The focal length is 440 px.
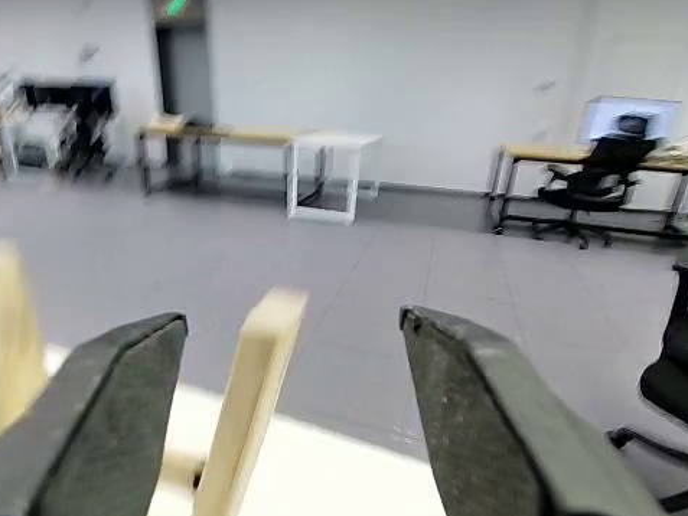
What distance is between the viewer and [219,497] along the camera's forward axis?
0.476 ft

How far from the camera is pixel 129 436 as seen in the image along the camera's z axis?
7.0 centimetres

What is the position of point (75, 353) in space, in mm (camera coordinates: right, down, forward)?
(-46, 16, 71)

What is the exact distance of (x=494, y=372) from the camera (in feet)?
0.225

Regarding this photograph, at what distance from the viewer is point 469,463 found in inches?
2.80

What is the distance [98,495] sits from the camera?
0.196ft

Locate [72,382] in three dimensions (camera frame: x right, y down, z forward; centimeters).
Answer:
(-4.2, 1.9, 6.3)

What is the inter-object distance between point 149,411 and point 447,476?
2.22 inches

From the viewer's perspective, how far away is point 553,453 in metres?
0.059

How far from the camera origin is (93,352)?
0.070 m

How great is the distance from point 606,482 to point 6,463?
7.5 cm

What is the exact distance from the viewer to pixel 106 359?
6.7cm

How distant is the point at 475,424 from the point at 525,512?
1.3 centimetres

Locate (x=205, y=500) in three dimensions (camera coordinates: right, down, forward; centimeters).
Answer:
(-4.8, 8.5, 14.7)

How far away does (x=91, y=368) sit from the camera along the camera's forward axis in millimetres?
66
